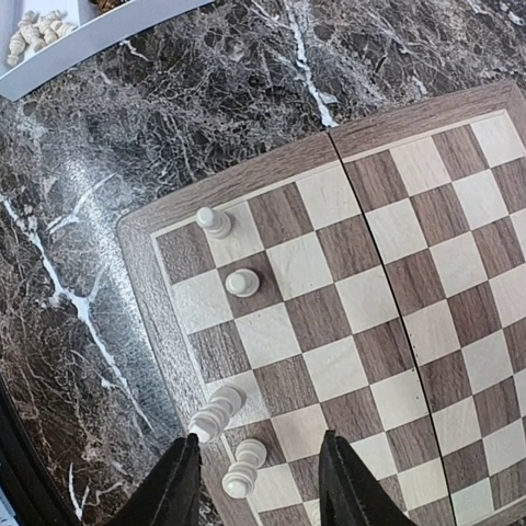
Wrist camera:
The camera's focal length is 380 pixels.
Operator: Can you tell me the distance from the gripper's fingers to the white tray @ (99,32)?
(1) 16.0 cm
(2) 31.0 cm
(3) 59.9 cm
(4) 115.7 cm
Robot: (2) 31.0 cm
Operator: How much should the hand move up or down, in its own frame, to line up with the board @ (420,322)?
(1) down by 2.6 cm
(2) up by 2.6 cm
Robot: (1) down by 2.6 cm
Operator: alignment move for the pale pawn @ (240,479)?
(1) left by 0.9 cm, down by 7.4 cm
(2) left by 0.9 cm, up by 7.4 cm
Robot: (1) left by 0.9 cm, down by 7.4 cm
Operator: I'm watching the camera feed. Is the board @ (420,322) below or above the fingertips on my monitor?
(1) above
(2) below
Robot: (1) above
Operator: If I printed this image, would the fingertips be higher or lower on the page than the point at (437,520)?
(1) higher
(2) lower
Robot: (1) higher
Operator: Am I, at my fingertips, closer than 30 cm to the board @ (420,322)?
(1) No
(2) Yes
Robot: (2) Yes
